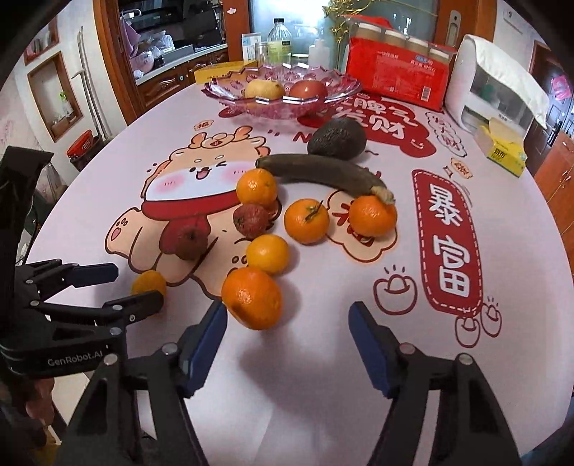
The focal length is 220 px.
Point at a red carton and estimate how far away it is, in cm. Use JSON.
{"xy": [396, 77], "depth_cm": 36.8}
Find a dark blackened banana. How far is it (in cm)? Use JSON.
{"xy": [319, 173], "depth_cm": 21.5}
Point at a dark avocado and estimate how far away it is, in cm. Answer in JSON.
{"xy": [337, 139], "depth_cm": 22.7}
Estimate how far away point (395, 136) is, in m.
0.313
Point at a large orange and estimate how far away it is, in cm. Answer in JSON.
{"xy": [252, 298], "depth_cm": 13.2}
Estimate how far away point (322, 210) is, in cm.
18.0
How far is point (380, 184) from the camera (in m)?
0.182
